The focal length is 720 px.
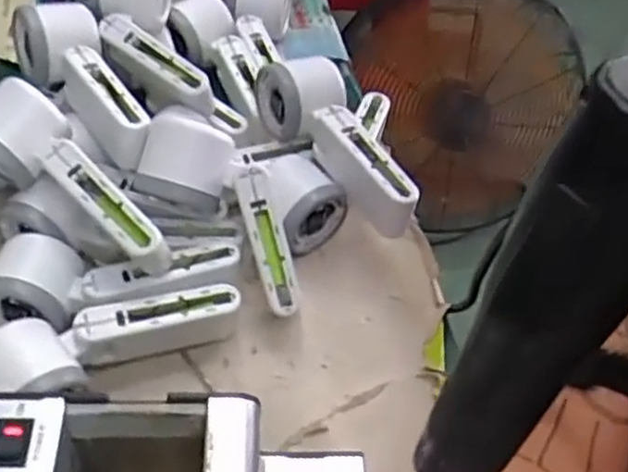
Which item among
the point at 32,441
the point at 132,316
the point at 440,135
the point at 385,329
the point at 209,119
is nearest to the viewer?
the point at 32,441

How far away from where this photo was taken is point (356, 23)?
1.445 m

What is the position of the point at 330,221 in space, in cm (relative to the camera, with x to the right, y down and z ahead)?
(1.3, -1.1, 55.6)

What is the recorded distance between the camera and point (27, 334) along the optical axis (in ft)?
1.425

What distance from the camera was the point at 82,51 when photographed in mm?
540

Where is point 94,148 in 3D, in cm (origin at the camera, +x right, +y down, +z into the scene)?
(-16.5, -6.6, 54.0)

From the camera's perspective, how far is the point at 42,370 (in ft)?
1.407

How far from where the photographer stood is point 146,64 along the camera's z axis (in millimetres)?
567

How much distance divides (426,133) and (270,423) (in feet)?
3.546

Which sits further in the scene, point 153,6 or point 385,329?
point 153,6

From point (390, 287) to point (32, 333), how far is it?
0.255 metres

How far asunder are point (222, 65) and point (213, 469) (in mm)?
444

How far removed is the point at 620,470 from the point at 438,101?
1.122 metres

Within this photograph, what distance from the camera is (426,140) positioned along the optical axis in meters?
1.472

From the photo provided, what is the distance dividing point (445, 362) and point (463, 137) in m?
1.048

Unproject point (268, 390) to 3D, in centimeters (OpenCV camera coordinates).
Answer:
(-3.0, 10.2, 47.7)

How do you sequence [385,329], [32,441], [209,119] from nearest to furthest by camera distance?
[32,441] → [385,329] → [209,119]

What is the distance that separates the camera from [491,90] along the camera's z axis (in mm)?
1420

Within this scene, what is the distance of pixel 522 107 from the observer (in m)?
1.482

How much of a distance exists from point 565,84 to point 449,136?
262 mm

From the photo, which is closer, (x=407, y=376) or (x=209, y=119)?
(x=407, y=376)

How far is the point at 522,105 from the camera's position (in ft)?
4.848
